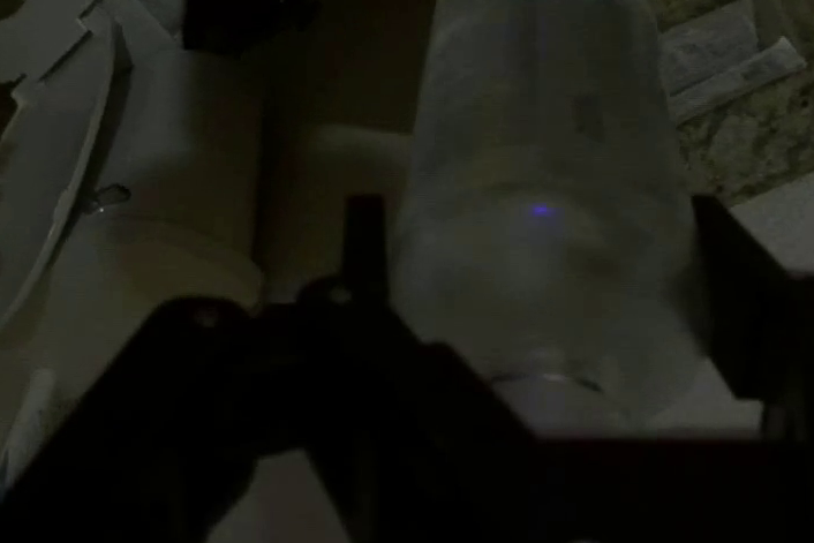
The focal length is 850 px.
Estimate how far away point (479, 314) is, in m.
0.143
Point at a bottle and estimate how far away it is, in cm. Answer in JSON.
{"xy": [542, 250], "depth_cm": 14.1}
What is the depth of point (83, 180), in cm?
103.7
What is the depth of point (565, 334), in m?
0.139
